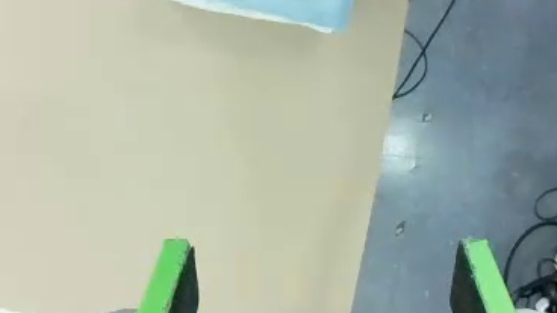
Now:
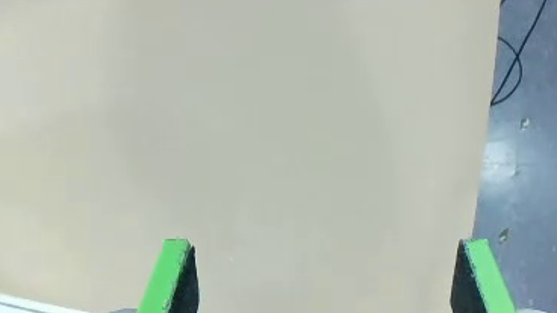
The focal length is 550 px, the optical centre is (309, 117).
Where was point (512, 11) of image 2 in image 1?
[421, 5]
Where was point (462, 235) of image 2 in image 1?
[354, 239]
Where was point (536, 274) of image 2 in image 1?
[433, 267]
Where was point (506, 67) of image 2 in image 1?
[411, 60]
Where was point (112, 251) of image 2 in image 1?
out of view
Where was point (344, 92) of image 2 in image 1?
[237, 89]
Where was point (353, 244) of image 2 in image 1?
[242, 244]
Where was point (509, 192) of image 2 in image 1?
[407, 186]
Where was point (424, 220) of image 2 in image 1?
[316, 222]
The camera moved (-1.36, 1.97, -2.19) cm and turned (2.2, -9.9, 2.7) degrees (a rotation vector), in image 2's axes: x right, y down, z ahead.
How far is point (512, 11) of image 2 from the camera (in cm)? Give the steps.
Match in image 1: (421, 5)
Lens distortion: too large to triangulate
Depth ≈ 141.4 cm
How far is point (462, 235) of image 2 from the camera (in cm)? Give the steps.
Match in image 1: (354, 239)
Lens distortion: too large to triangulate
Depth ≈ 59.6 cm
